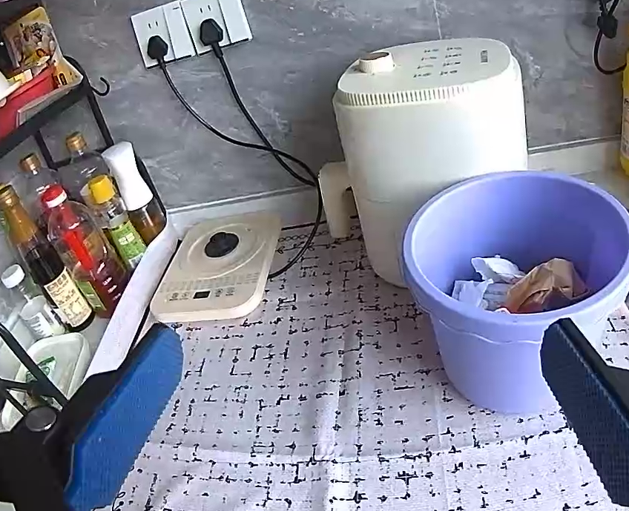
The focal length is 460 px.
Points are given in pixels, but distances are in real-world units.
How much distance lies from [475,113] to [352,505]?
374 mm

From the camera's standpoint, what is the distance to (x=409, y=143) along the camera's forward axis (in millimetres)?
419

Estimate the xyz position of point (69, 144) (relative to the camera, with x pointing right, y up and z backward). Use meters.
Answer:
(-0.396, 0.163, -0.639)

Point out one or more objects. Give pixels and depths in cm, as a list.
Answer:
- purple plastic bucket (516, 279): 38.3 cm
- small induction plate (218, 264): 66.1 cm
- patterned white cloth (360, 442): 41.4 cm
- cream air-fryer-like appliance (435, 145): 41.2 cm

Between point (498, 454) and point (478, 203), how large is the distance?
0.784 feet

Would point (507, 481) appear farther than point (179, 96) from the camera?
No

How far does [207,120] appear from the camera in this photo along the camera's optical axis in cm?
67.3

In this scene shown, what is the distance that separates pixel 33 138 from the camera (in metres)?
0.70

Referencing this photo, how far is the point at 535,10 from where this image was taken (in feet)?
1.66

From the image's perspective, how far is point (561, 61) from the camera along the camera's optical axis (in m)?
0.55

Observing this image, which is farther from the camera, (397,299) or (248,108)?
(248,108)

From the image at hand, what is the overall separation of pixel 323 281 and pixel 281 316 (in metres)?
0.08

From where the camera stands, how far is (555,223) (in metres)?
0.40

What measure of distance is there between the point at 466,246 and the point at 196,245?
17.44 inches

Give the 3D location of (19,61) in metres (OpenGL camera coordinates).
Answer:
(-0.513, 0.302, -0.605)

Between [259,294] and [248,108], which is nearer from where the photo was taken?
[259,294]

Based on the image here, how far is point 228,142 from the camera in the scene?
0.69 metres

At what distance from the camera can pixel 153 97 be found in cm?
65.8
